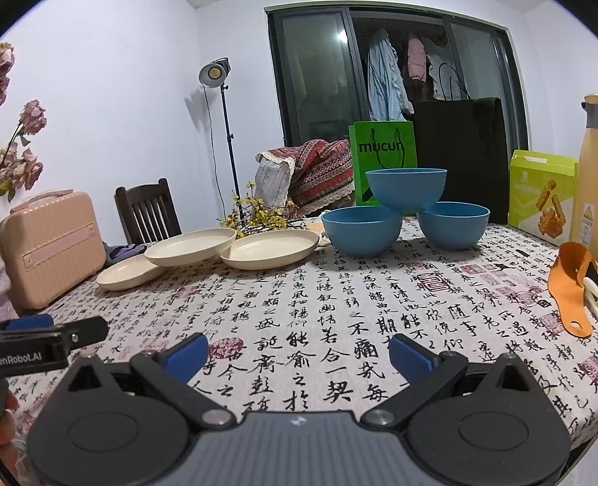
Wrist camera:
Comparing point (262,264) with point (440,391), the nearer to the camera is point (440,391).
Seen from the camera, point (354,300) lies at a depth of 13.7 inches.
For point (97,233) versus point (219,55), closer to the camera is point (97,233).
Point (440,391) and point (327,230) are 16.4 inches apart.
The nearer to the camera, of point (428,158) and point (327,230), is point (327,230).
